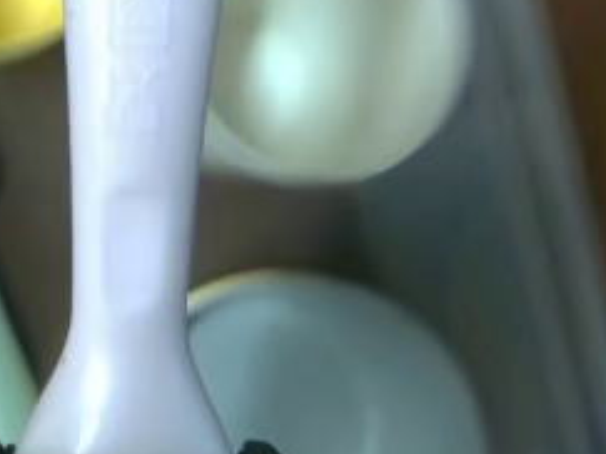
how much further back is point (325, 405) compared to point (153, 223)
Give it in mm. A rough figure will do. Leave out the unit. 176
checking depth order, point (564, 228) or point (188, 51) nearer the camera? point (188, 51)
need distance point (362, 425) to point (564, 228)
Give it in mm. A rough figure will do. Leave out the unit. 129
I'm trying to figure out if point (362, 425) or point (173, 230) is closer to the camera. Which? point (173, 230)
What is the distance between the camera and point (307, 412)? Give it in mm. A rough figure will do. Leave out the unit. 255
